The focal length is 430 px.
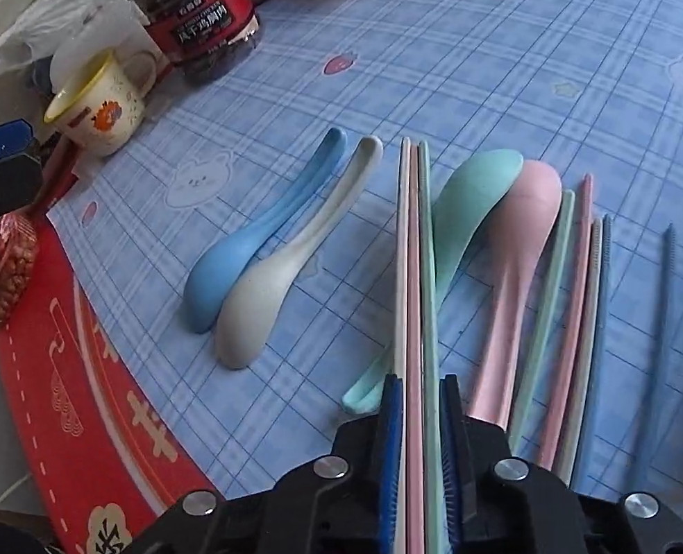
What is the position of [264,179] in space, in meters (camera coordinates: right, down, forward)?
(-0.053, -0.065, 0.280)

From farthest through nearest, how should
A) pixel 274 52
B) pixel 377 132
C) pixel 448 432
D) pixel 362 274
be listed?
pixel 274 52 > pixel 377 132 > pixel 362 274 > pixel 448 432

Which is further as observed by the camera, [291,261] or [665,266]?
[291,261]

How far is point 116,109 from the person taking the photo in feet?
1.177

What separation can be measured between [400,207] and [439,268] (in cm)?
3.5

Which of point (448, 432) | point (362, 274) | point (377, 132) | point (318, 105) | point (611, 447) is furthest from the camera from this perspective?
point (318, 105)

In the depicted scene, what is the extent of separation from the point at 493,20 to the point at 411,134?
13.5 centimetres

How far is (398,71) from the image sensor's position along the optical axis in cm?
28.1

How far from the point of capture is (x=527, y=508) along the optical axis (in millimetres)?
63

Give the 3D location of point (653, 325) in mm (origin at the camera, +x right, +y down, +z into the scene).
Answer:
(135, 22, 150)

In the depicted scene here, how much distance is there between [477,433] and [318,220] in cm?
17.0

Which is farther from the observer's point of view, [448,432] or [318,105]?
[318,105]

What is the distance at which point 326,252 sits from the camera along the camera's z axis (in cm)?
23.5

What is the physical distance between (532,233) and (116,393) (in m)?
0.274

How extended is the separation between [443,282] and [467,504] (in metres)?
0.128

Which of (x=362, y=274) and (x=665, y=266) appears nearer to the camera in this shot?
(x=665, y=266)

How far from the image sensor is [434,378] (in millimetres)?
168

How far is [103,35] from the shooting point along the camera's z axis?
37.9cm

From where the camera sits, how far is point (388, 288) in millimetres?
211

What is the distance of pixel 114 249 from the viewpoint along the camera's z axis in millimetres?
322

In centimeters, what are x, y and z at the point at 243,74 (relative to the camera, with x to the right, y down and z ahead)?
(-9.8, -18.6, 36.0)

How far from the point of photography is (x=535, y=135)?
21.5 centimetres

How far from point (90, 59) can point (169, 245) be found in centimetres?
27.8
